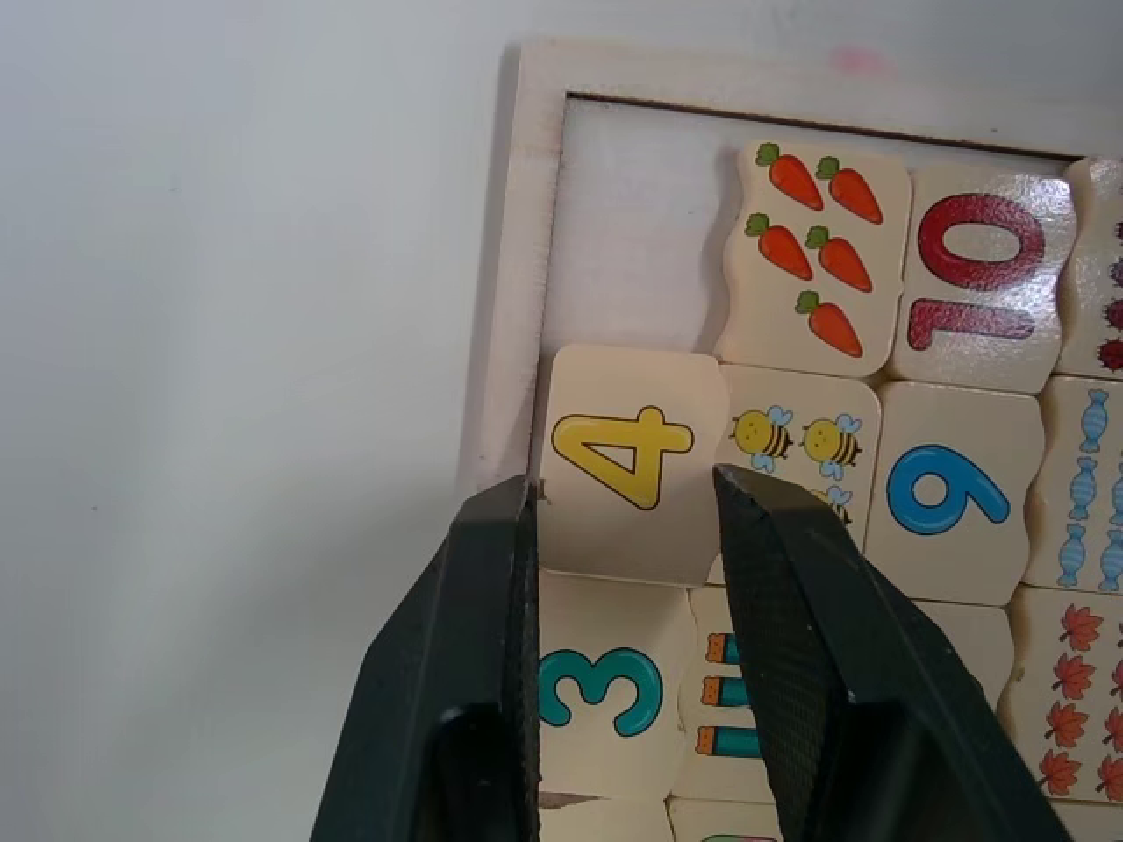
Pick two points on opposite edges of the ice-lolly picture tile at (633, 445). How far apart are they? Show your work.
True size ≈ 3.4 cm
Edge pixels: (623, 577), (641, 351)
Size in the image = √((641 − 623)² + (577 − 351)²) = 227 px
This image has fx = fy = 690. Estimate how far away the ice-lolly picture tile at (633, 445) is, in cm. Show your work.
Depth = focal length × true size ÷ size in the image = 690 × 3.4 ÷ 227 = 10.3 cm
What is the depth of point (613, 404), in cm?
10.4
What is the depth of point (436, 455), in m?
0.113
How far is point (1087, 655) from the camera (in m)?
0.116
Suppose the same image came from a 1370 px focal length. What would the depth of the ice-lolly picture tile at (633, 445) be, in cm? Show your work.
Depth = focal length × true size ÷ size in the image = 1370 × 3.4 ÷ 227 = 20.5 cm
